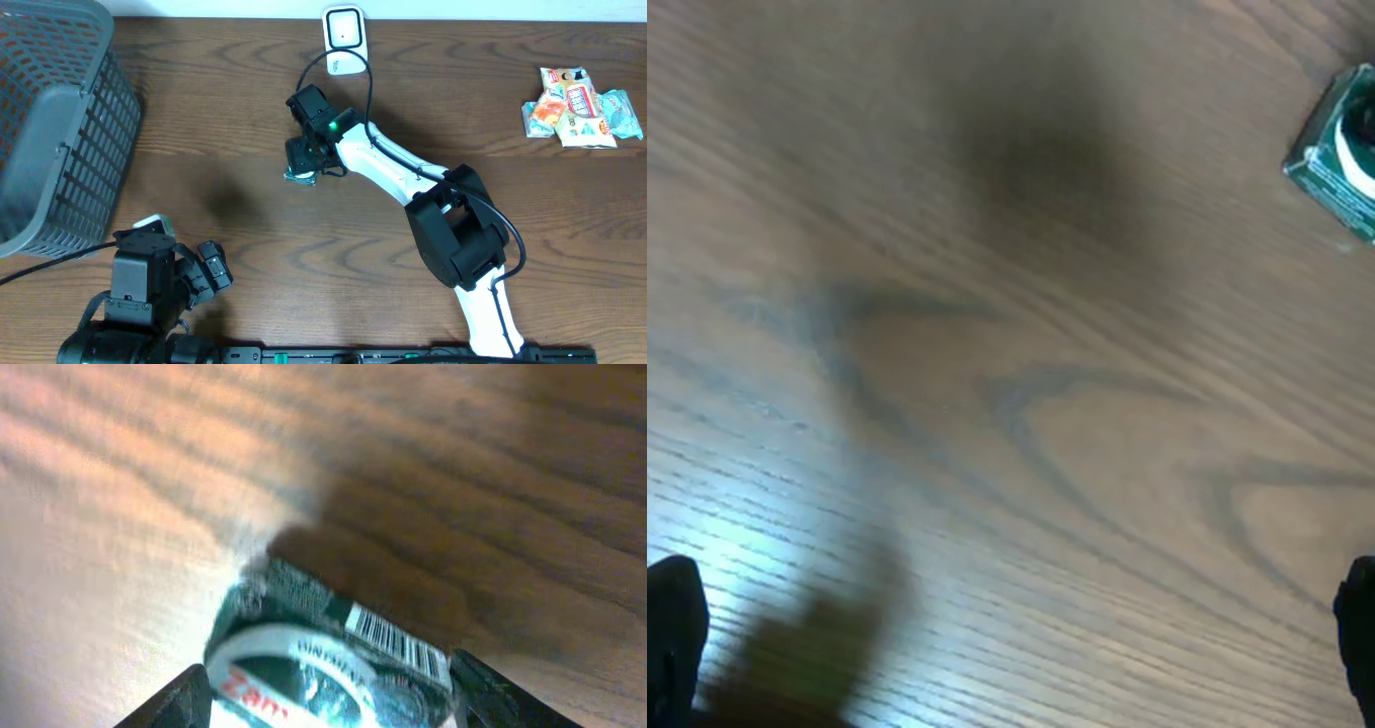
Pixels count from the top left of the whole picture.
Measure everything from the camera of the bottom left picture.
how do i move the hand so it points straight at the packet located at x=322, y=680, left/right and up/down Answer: right: 0.1 cm, up: 1.0 cm
